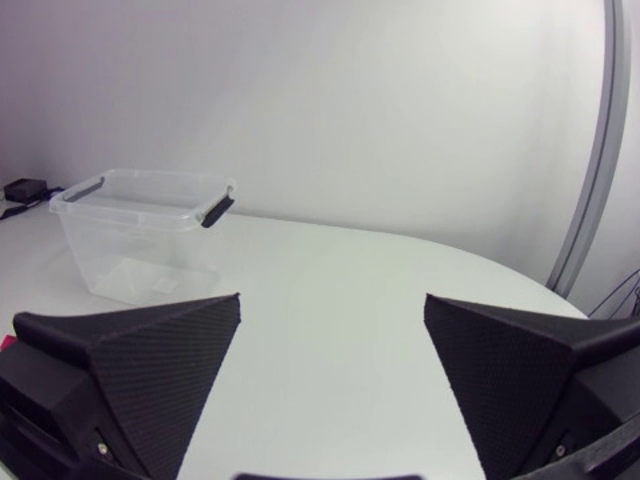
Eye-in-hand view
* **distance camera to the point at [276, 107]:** 67 cm
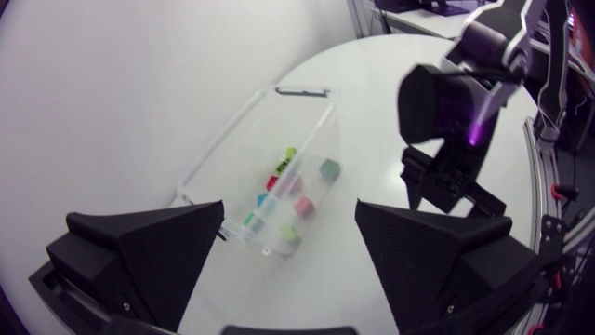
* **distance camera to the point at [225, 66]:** 64 cm
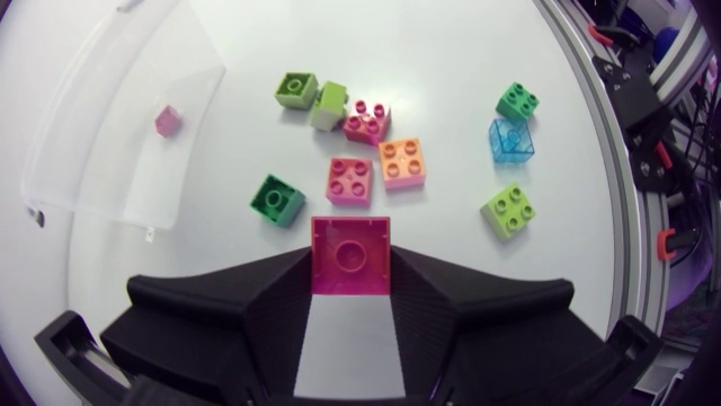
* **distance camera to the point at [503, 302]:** 4 cm
